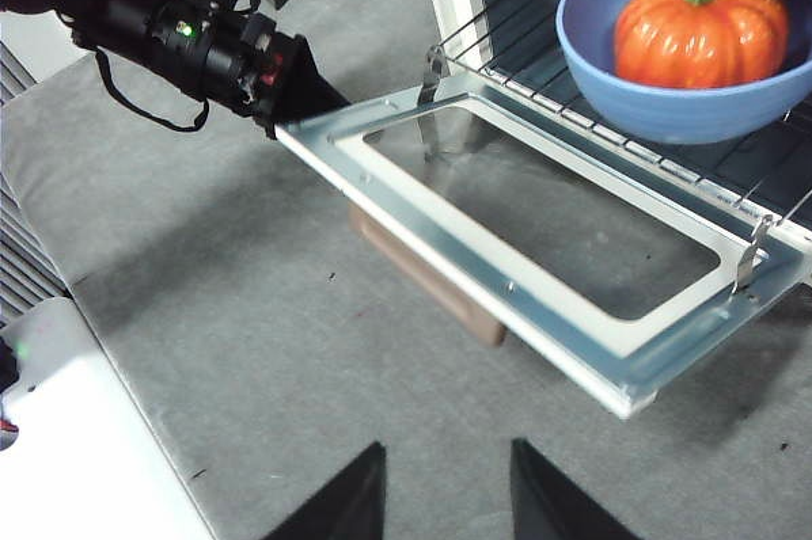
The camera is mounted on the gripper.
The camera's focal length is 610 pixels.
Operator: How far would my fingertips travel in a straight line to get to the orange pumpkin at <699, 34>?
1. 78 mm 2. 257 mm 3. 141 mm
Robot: 2.
